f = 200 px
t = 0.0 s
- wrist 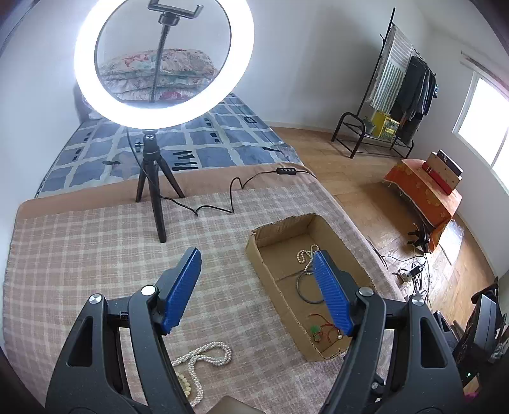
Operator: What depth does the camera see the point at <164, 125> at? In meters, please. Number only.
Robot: 0.26
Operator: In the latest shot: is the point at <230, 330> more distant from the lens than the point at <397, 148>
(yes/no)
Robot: No
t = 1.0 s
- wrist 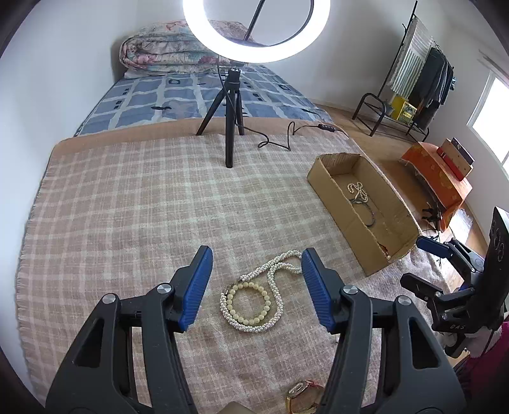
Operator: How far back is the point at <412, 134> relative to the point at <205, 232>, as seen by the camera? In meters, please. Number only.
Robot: 1.99
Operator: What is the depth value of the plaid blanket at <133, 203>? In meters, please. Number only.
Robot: 0.29
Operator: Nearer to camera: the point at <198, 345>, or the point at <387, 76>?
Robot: point at <198, 345>
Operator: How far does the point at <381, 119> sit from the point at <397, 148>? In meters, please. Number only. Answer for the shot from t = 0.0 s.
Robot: 1.27
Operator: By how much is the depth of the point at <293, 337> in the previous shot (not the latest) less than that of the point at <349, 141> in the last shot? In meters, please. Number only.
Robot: 0.35
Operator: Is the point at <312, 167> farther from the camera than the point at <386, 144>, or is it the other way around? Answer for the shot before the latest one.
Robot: point at <386, 144>
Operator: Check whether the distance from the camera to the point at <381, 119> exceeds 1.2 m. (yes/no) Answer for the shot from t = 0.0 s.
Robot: Yes
